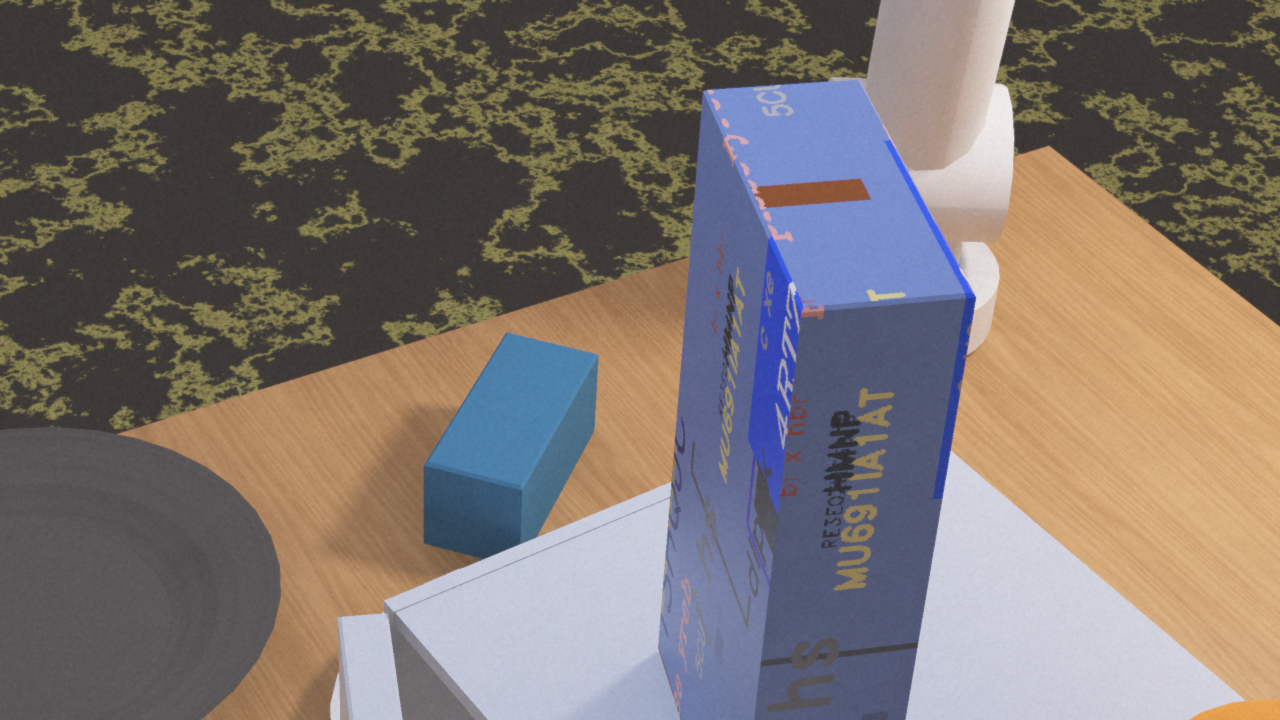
Operator: At what distance from the camera does the box at pixel (807,413) appear?
[A] 20cm
[B] 54cm
[C] 33cm
[D] 12cm
Robot: [B] 54cm
Operator: At what distance from the camera does the block at pixel (510,447) appear?
[A] 206cm
[B] 386cm
[C] 110cm
[D] 725cm
Robot: [C] 110cm
Operator: At what distance from the camera does the spot at pixel (321,253) appear?
[A] 149cm
[B] 255cm
[C] 88cm
Robot: [B] 255cm
Operator: At what distance from the camera does the spot at pixel (927,378) appear?
[A] 26cm
[B] 38cm
[C] 55cm
Robot: [C] 55cm
Operator: At what distance from the camera does the spot at pixel (581,612) appear?
[A] 26cm
[B] 71cm
[C] 43cm
Robot: [B] 71cm
Operator: At what distance from the camera does the spot at pixel (1177,693) appear?
[A] 37cm
[B] 70cm
Robot: [B] 70cm
Operator: what depth is the spot at pixel (1158,110) at
[A] 286cm
[B] 761cm
[C] 1242cm
[D] 466cm
Robot: [A] 286cm
Operator: How far does the camera sit from the spot at pixel (1132,227)?
[A] 352cm
[B] 134cm
[C] 217cm
Robot: [B] 134cm
